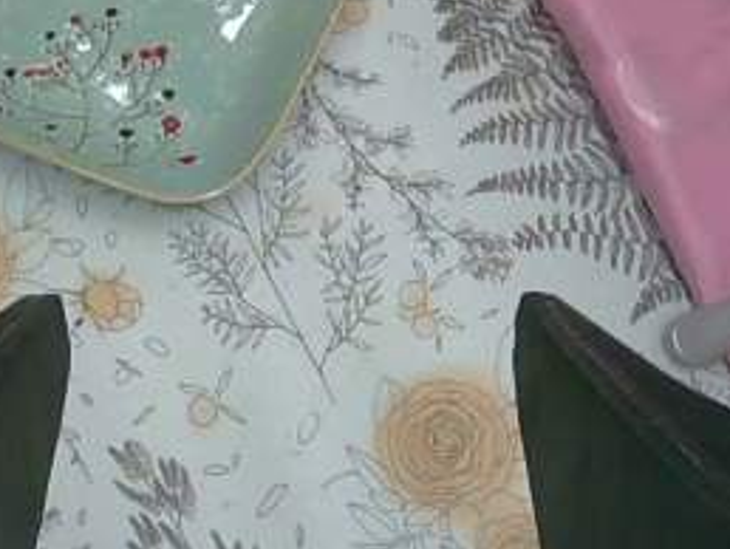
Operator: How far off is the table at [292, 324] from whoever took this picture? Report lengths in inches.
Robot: Estimated at 14.3 inches.
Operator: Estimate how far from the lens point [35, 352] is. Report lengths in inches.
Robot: 5.1 inches or so.
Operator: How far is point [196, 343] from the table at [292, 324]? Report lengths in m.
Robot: Looks like 0.032 meters.
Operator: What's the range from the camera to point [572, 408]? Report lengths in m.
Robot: About 0.120 meters from the camera.
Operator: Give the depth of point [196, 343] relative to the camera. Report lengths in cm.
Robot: Maybe 35.9 centimeters.
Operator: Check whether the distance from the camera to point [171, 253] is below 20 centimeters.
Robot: Nope
